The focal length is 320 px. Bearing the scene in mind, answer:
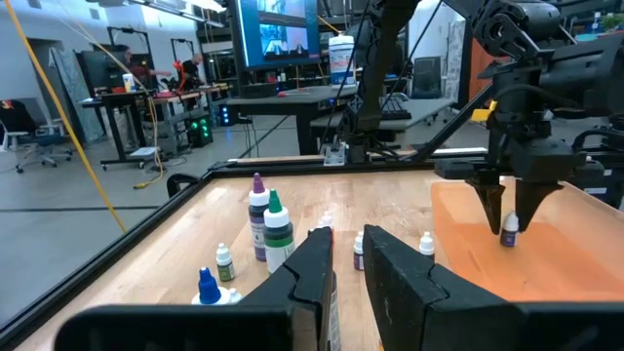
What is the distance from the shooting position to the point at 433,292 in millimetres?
61

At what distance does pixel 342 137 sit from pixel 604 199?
0.620 metres

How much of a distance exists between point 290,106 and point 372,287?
1.103 m

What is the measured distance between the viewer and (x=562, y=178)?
0.336m

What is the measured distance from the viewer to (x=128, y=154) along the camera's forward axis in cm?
378.7

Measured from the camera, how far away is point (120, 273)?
0.426 meters

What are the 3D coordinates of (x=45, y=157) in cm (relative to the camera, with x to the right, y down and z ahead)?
(-369.6, -29.1, 428.0)

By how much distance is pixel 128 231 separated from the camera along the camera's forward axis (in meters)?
0.514

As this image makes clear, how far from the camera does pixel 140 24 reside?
4.712m

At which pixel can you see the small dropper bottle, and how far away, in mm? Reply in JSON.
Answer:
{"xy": [508, 232], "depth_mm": 417}

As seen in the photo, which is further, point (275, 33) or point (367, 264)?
point (275, 33)

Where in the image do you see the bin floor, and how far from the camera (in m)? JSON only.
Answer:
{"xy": [546, 263], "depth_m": 0.381}

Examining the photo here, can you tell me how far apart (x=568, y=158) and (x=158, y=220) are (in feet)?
1.983

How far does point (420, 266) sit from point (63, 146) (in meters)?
5.880

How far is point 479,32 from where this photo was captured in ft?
1.238

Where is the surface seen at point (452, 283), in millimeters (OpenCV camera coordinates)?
(29, 22, 65)

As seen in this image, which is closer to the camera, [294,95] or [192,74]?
[294,95]

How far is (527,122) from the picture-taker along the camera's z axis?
1.167ft

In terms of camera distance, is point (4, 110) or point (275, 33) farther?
point (4, 110)
